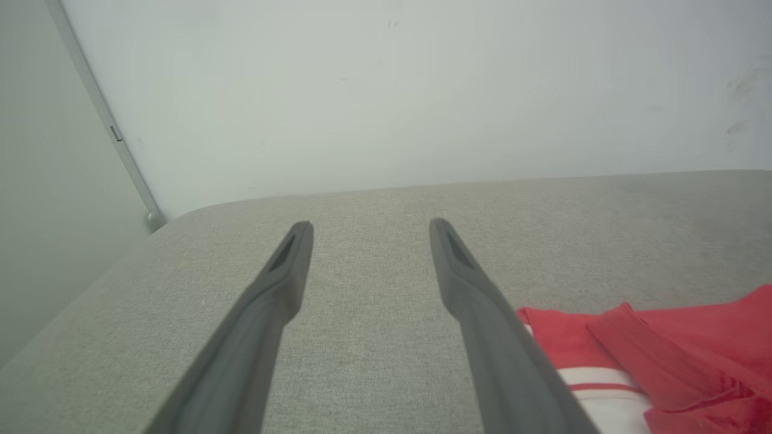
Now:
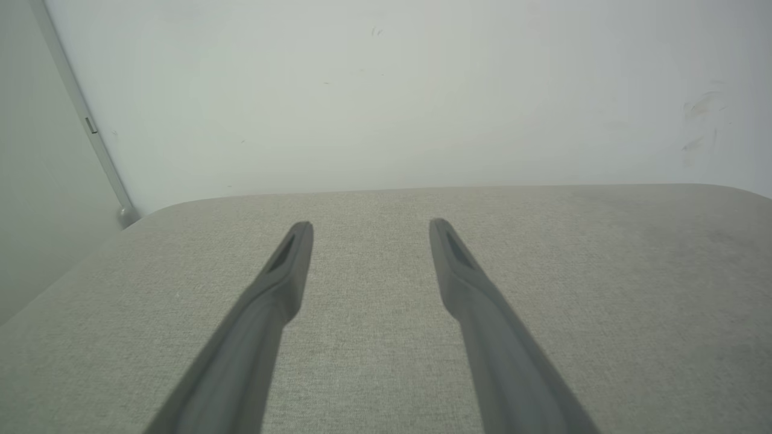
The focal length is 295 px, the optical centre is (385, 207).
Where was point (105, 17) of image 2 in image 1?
[124, 25]
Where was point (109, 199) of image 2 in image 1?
[136, 204]
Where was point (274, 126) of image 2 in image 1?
[293, 126]
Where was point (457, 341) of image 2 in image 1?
hidden
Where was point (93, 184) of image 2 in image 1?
[120, 191]
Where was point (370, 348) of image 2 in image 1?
[402, 359]
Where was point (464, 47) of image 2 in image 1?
[485, 34]
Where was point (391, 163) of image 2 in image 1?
[411, 159]
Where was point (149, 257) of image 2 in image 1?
[174, 263]
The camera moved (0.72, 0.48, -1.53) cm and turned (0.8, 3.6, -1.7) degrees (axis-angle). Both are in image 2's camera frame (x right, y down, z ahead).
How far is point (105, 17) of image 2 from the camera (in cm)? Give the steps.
Match in image 1: (124, 25)
Lens distortion: too large to triangulate
Depth ≈ 55.8 cm
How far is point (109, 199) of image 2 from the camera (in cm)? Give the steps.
Match in image 1: (136, 204)
Lens distortion: too large to triangulate
Depth ≈ 70.1 cm
